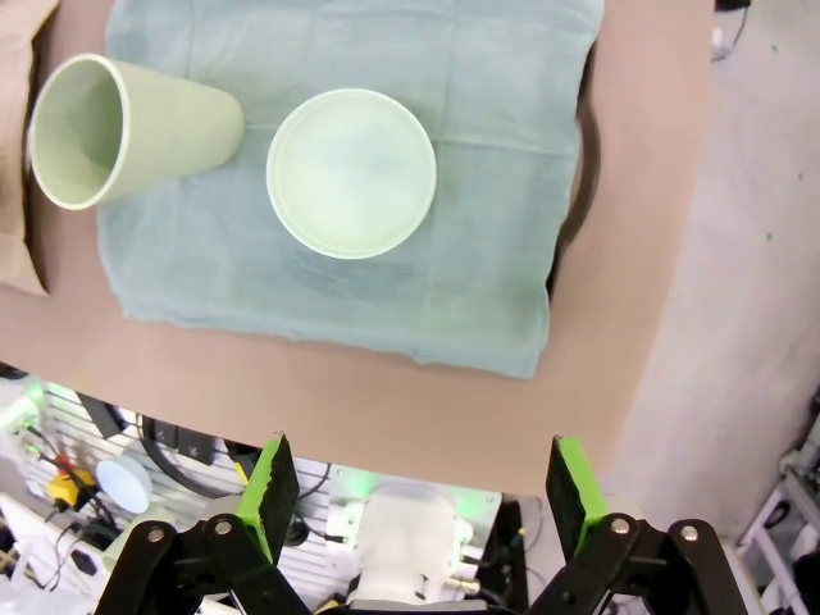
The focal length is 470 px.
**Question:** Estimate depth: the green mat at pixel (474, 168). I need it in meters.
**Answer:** 0.331 meters

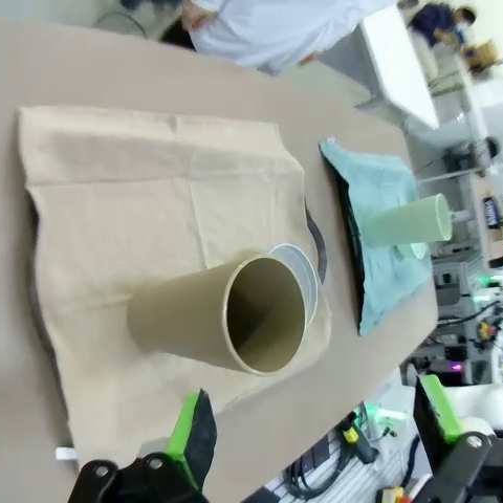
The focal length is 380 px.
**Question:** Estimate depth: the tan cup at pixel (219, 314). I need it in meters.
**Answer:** 0.234 meters

